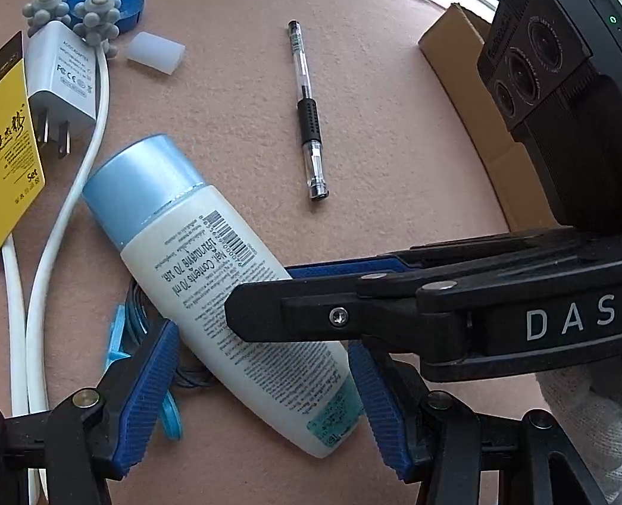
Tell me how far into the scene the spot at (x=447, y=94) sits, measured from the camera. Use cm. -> 31.4 centimeters
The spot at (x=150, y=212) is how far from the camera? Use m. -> 0.116 meters
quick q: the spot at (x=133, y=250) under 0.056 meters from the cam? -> no
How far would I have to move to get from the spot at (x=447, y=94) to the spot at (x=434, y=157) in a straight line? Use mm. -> 104 millimeters
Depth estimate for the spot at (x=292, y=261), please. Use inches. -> 6.8 inches
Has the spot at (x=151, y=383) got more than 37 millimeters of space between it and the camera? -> yes
